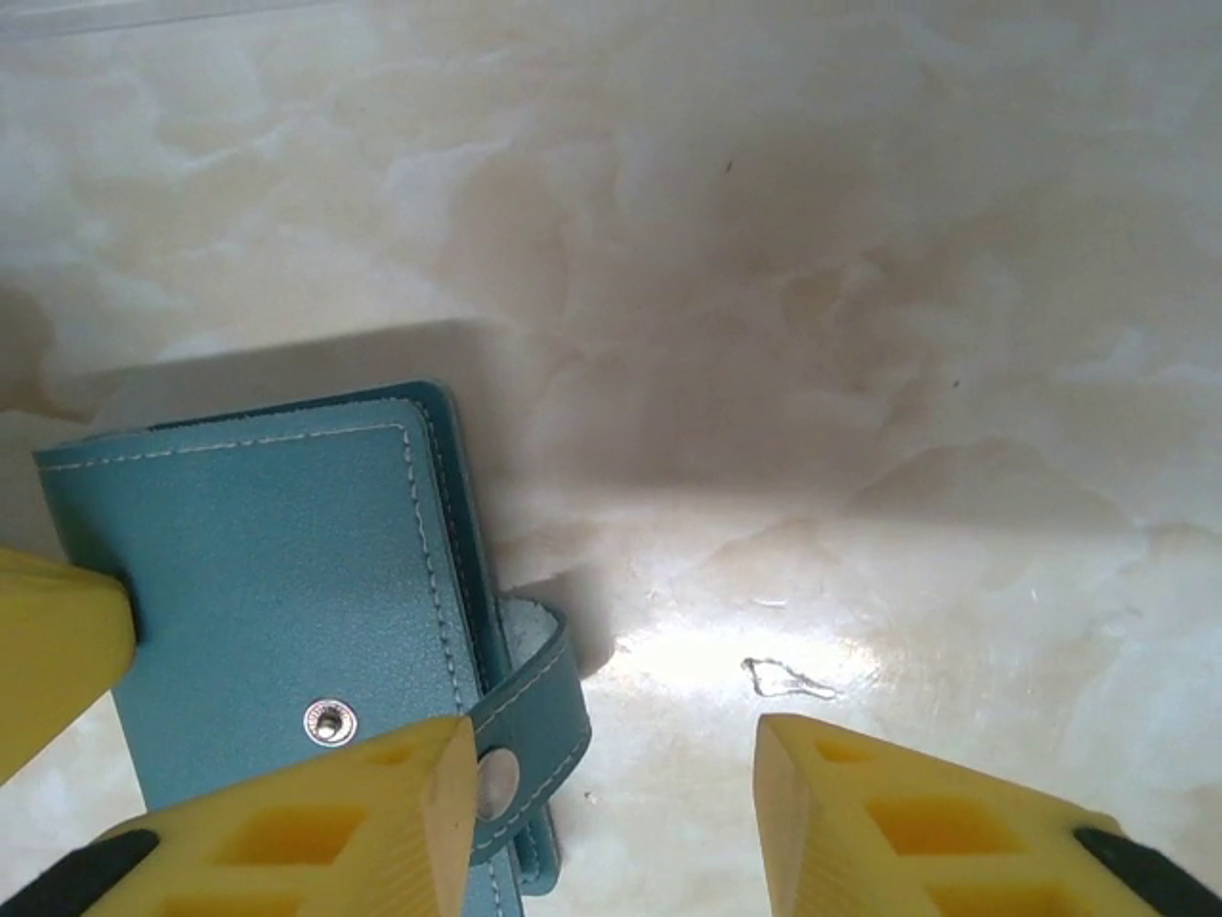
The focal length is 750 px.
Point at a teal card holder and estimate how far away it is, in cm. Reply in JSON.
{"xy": [294, 545], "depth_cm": 12.1}
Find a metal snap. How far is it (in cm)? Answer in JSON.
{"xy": [329, 721], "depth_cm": 12.8}
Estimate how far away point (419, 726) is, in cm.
8.5
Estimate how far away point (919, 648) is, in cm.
13.0
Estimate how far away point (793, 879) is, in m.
0.076
